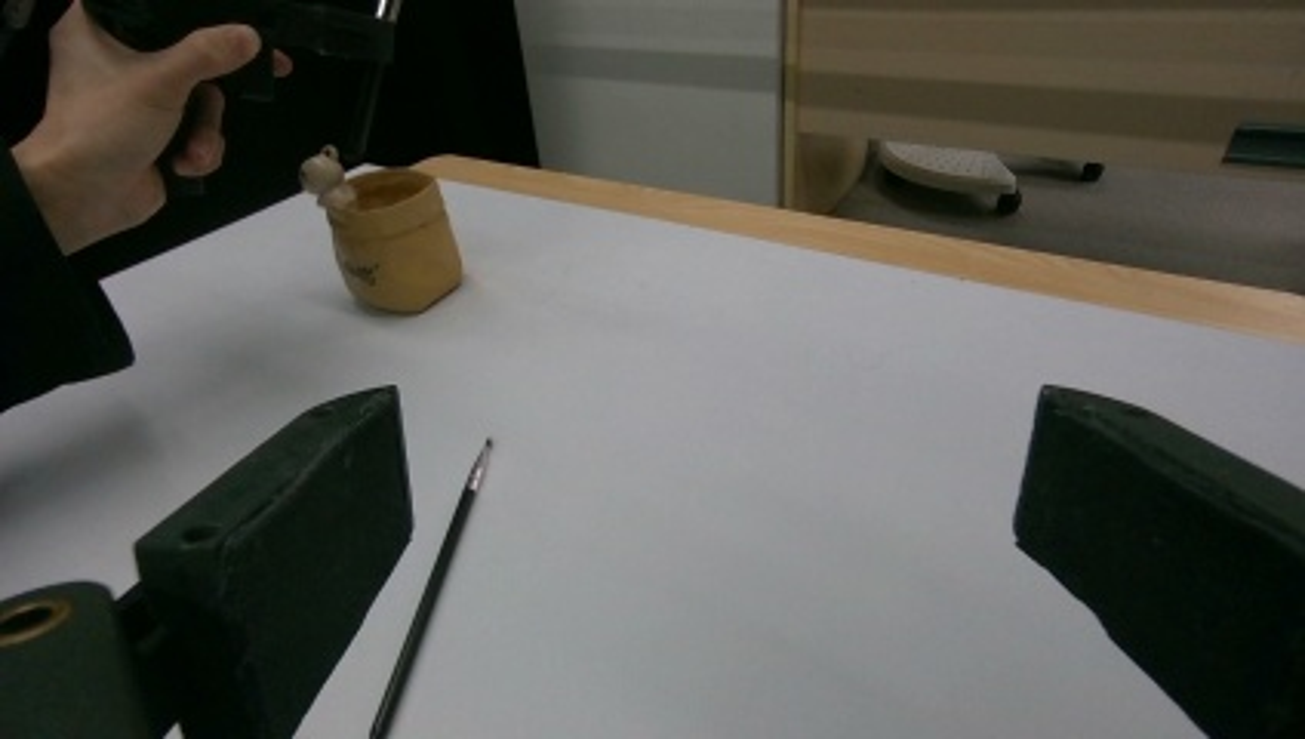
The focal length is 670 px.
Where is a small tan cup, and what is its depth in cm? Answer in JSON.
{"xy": [392, 235], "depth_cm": 42.0}
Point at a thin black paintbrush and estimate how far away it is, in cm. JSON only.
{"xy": [386, 709], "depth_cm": 23.0}
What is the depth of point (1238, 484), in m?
0.065
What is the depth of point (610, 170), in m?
1.828
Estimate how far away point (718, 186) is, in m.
1.704
